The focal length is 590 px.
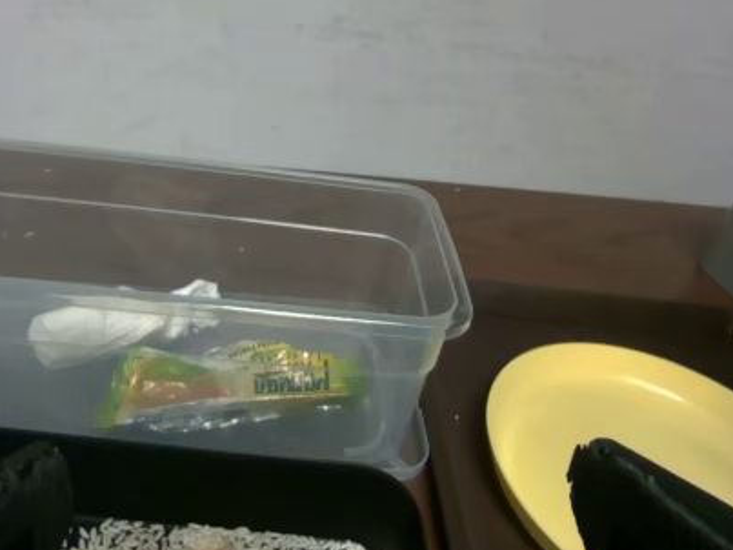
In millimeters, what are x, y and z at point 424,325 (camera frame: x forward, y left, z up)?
(240, -23, -20)

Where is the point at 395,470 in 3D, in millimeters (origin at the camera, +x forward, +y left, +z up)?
(294, -14, -96)

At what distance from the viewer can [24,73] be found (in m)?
0.51

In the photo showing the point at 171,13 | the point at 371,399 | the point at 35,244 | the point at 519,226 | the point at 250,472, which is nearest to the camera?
the point at 250,472

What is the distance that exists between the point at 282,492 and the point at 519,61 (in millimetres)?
478

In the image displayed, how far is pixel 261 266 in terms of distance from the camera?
1.213 feet

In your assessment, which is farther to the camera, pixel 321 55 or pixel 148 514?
pixel 321 55

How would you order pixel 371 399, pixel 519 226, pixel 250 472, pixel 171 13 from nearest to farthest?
pixel 250 472 → pixel 371 399 → pixel 171 13 → pixel 519 226

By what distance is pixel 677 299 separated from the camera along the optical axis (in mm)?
504

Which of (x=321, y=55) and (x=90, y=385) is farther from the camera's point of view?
(x=321, y=55)

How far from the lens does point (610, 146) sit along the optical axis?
0.64m

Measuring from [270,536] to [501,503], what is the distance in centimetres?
11.4

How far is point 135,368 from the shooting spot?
0.841ft

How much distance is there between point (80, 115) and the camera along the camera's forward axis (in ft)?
1.78

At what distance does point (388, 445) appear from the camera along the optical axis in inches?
11.77

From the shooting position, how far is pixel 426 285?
29.3cm

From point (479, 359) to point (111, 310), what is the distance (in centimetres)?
23.8

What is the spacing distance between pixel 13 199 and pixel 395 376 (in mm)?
245

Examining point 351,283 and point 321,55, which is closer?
point 351,283

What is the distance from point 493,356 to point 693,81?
41.1cm

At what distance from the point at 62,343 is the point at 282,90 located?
1.244 feet

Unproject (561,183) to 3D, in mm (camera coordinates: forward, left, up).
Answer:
(652, -208, 99)

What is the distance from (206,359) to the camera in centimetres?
25.4
